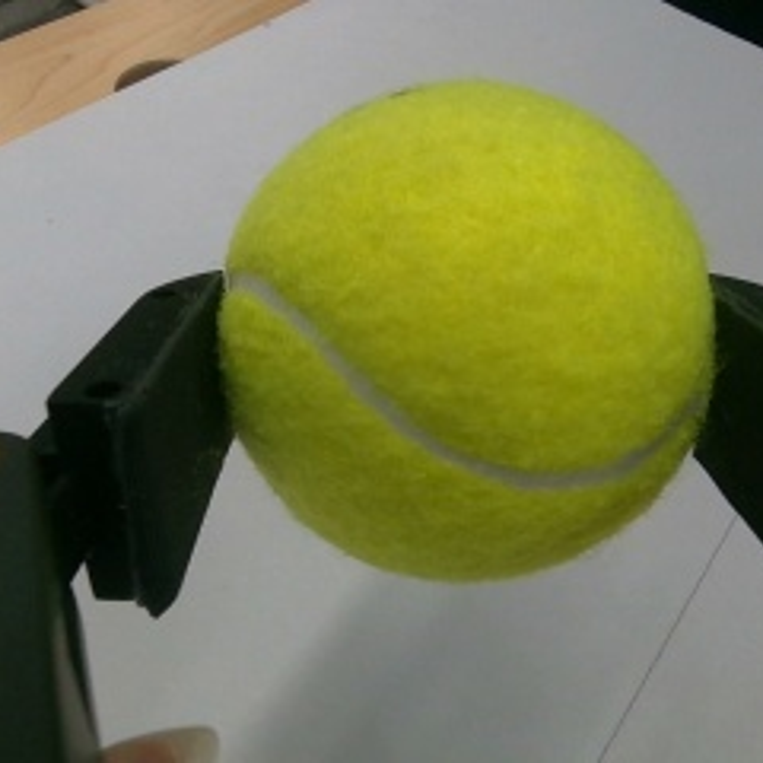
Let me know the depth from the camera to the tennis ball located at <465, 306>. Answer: ~7.8 centimeters
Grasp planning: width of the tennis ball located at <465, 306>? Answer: ~6.6 centimeters
